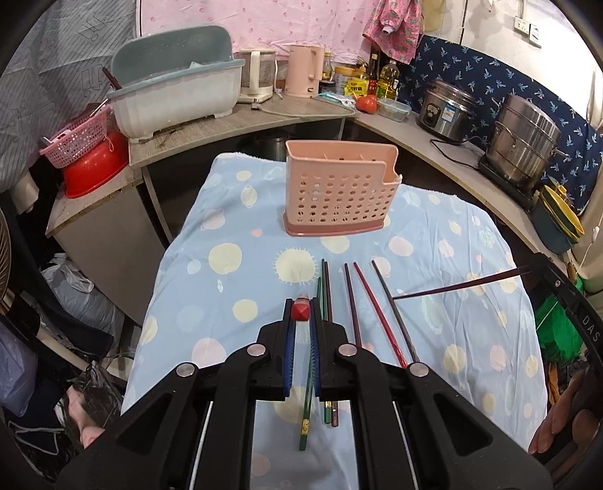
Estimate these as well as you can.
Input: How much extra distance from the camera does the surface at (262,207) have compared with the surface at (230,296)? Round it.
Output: 0.12 m
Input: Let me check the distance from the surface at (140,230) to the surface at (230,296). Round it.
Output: 0.51 m
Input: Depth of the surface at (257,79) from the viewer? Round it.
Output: 0.66 m
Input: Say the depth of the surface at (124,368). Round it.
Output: 0.70 m
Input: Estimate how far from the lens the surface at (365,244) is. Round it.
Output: 0.39 m
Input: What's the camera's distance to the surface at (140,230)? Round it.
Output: 0.59 m
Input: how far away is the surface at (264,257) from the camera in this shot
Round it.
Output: 0.35 m
